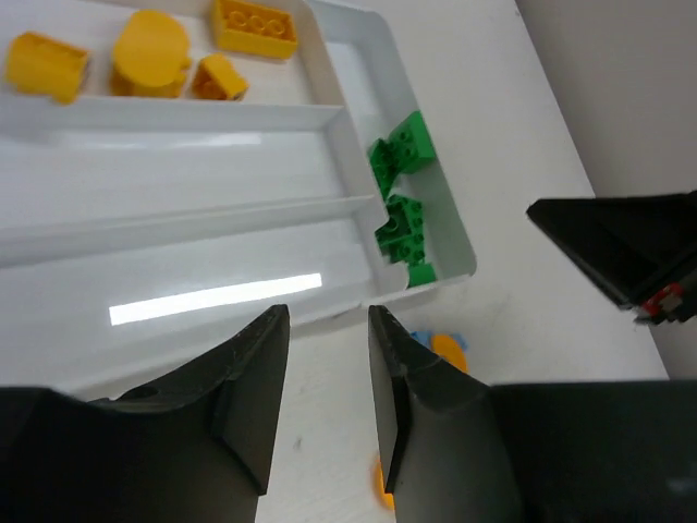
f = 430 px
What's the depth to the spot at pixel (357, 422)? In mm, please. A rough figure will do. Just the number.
311
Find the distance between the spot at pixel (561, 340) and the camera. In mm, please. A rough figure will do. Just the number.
475
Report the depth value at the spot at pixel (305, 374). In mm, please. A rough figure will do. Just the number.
300
